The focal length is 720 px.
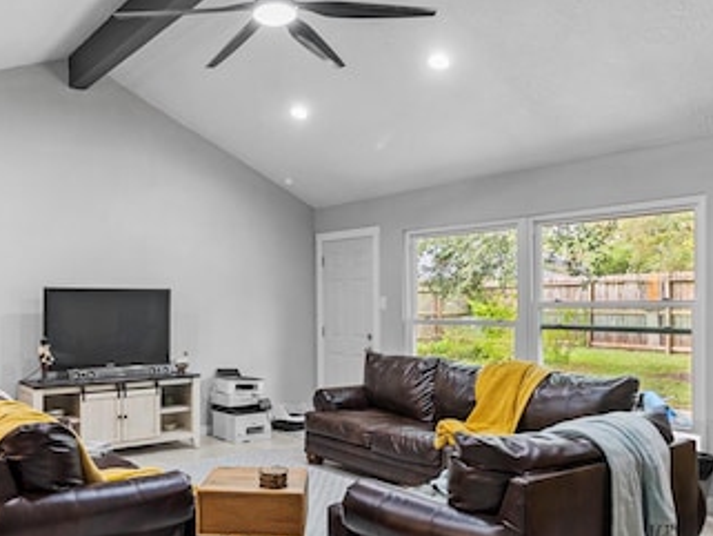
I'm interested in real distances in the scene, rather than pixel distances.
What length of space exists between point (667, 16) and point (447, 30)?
3.86ft

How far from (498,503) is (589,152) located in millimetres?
3689

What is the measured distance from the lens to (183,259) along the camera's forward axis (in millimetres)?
6784

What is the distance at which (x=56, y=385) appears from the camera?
17.8ft

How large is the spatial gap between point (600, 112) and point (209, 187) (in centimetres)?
366

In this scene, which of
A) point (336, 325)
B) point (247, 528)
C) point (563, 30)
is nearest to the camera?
point (247, 528)

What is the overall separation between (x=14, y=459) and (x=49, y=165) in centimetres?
401

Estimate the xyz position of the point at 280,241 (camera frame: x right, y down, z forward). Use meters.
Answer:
(-0.83, -0.28, 7.58)

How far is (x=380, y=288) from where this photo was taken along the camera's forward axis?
7181 millimetres

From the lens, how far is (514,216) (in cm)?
607

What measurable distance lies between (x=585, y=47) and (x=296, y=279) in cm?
408

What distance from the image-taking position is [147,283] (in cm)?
652

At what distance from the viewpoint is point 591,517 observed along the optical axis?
256 centimetres

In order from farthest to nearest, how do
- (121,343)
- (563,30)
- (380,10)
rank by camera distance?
(121,343) → (563,30) → (380,10)

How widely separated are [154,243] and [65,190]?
96 cm

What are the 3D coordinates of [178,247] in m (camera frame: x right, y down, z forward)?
(-1.73, -0.19, 6.76)

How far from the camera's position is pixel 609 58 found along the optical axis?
442cm

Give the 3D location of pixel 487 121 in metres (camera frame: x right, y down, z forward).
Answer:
(0.92, -1.05, 5.41)

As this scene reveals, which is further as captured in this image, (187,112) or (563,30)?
(187,112)

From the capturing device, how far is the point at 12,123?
5.72 metres

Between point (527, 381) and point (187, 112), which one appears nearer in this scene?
point (527, 381)

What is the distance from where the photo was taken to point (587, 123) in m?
5.14

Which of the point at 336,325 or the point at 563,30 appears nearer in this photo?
the point at 563,30
